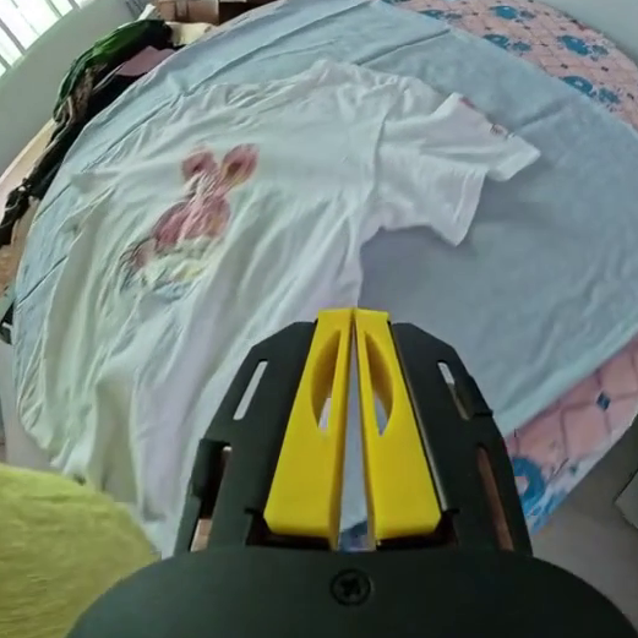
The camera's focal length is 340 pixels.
Between point (x=512, y=370) and point (x=487, y=481), the more distant from the lens is point (x=512, y=370).
Between point (x=251, y=86) and point (x=76, y=390), the more distant from the lens is point (x=251, y=86).
Between point (x=150, y=97) and point (x=541, y=93), the more distant from the lens is point (x=150, y=97).
The straight-line distance between point (x=76, y=390) and point (x=487, y=481) is 47 centimetres.
In this image, the depth of point (x=285, y=473) is roughly 7 centimetres.
